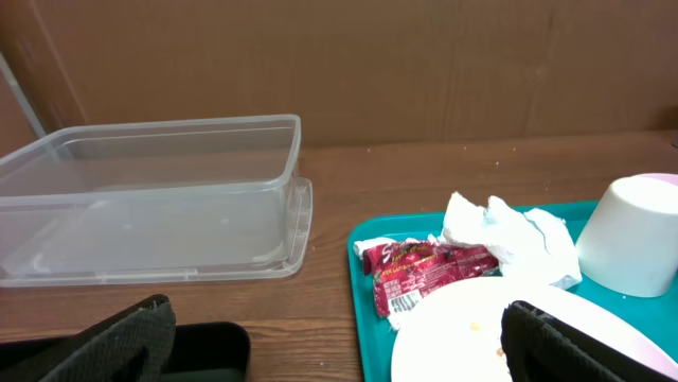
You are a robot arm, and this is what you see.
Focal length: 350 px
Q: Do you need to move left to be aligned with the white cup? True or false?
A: False.
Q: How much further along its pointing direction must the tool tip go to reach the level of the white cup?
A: Estimated 6.5 inches.
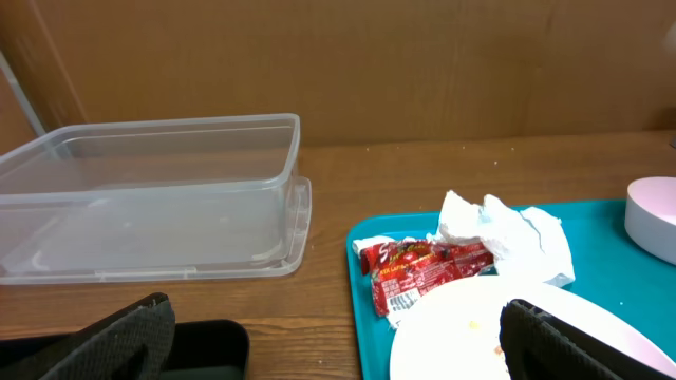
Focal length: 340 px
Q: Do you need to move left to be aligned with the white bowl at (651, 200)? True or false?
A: False.
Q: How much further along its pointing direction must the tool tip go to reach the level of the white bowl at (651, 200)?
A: Estimated 9.3 inches.
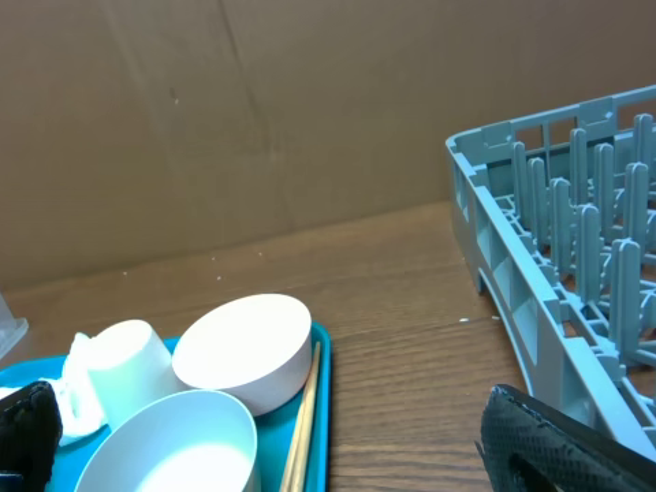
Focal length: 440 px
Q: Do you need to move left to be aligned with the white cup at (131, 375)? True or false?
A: True.
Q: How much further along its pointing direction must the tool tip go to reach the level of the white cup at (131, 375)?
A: Estimated 7.3 inches.
